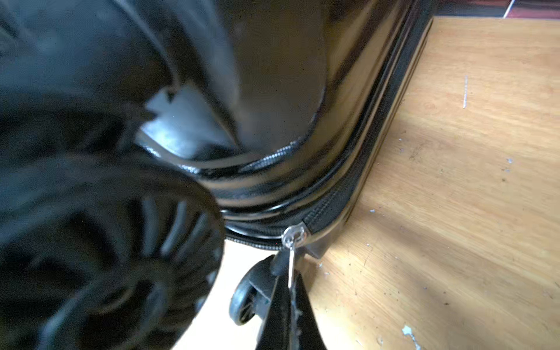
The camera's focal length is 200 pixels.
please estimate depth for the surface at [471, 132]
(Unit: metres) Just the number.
0.208

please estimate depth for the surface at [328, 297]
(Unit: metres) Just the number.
0.173

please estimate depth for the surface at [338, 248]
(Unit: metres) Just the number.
0.190

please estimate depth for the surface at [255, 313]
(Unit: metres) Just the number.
0.137

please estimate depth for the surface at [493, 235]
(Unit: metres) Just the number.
0.162

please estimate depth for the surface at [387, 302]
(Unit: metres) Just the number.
0.160

